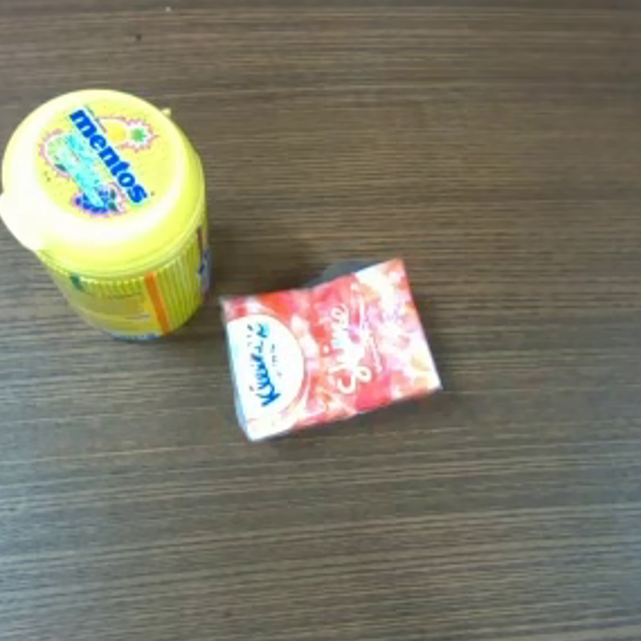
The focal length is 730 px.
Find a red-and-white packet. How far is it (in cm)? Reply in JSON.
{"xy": [331, 358], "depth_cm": 26.1}
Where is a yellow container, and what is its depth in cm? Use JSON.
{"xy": [102, 201], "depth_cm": 20.0}
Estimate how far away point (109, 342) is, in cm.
28.7
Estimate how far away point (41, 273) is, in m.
0.292
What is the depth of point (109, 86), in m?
0.315
